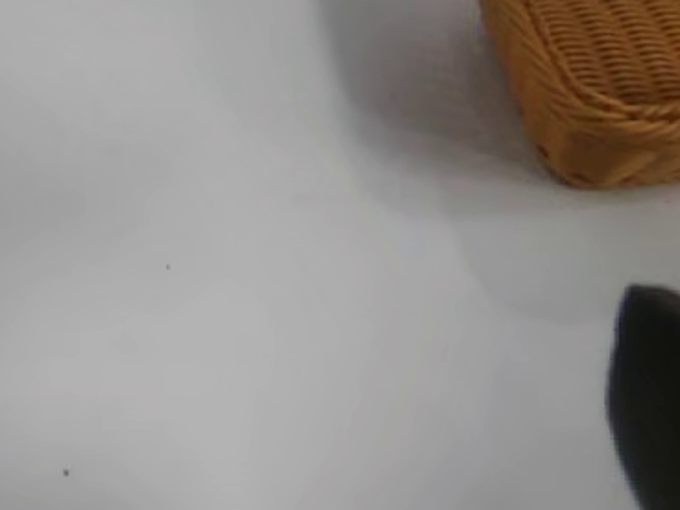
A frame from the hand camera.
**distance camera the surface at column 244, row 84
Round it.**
0.48 m

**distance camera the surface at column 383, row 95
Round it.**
0.49 m

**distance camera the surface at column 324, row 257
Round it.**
0.43 m

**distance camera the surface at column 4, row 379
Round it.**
0.38 m

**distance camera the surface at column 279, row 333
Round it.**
0.40 m

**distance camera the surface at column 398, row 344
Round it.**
0.40 m

